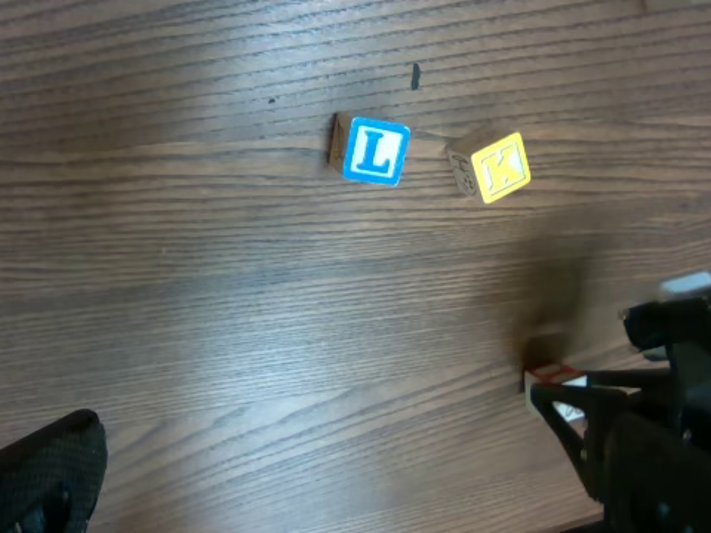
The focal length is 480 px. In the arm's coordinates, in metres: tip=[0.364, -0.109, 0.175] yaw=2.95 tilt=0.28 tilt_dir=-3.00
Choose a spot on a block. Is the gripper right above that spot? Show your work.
Block: at (371, 141)
Where the gripper would land: (259, 211)
Error right in the picture ≈ 0.053 m
Error up in the picture ≈ 0.040 m
Picture right, in the arm's axes = (cos(yaw), sin(yaw)) = (cos(2.95), sin(2.95)) = (-0.982, 0.190)
Picture up, in the arm's axes = (-sin(yaw), cos(yaw)) = (-0.190, -0.982)
Move = error right × picture right + error up × picture up = 0.053 × (-0.982, 0.190) + 0.040 × (-0.190, -0.982) = (-0.060, -0.029) m
Goal = tip + move = (0.364, -0.109) + (-0.060, -0.029) = (0.304, -0.138) m
Length of the move = √((-0.060)² + (-0.029)²) = 0.067 m
Lined up (within 0.02 m)? 0.067 ≥ 0.02, so no
